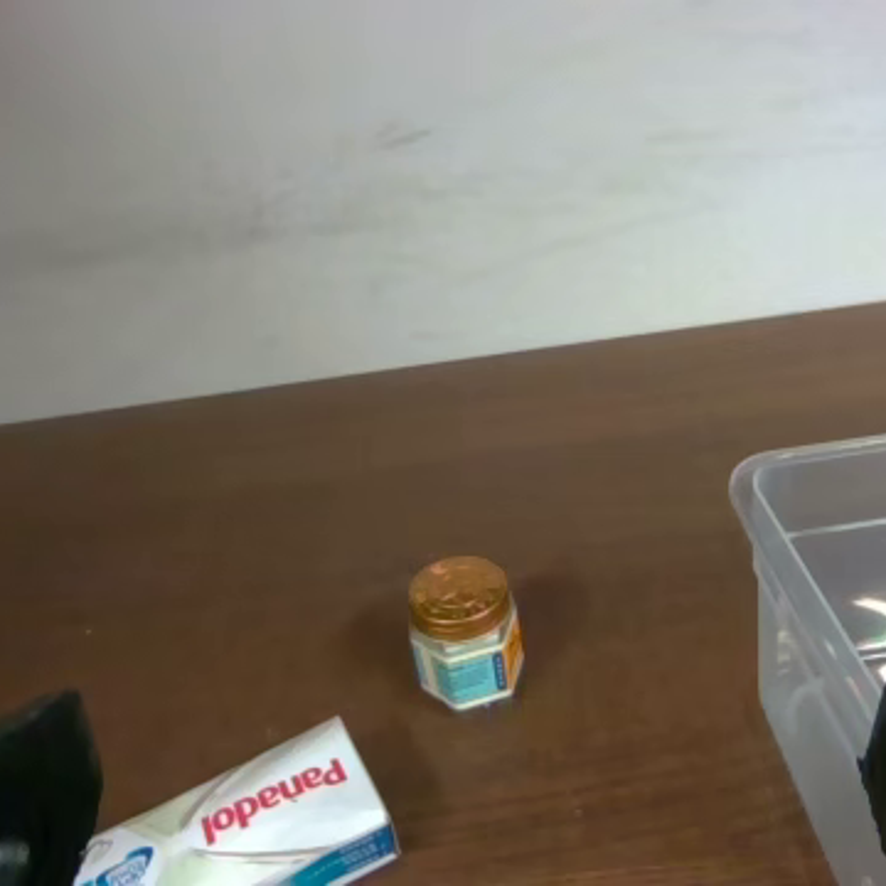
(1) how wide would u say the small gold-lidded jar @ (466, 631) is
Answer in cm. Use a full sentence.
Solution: The estimated width of the small gold-lidded jar @ (466, 631) is 4.2 cm.
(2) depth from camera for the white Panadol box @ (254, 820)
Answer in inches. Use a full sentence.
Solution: Seen from the camera, the white Panadol box @ (254, 820) lies at a depth of 10.2 in.
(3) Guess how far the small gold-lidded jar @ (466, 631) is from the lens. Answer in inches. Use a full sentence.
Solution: The small gold-lidded jar @ (466, 631) sits 12.0 in from the camera.
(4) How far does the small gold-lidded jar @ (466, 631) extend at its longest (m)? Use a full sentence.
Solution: The physical length of the small gold-lidded jar @ (466, 631) comes to roughly 0.060 m.
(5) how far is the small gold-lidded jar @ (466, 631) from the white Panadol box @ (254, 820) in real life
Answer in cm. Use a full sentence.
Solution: A straight line from the white Panadol box @ (254, 820) to the small gold-lidded jar @ (466, 631) would be 9.7 cm long.
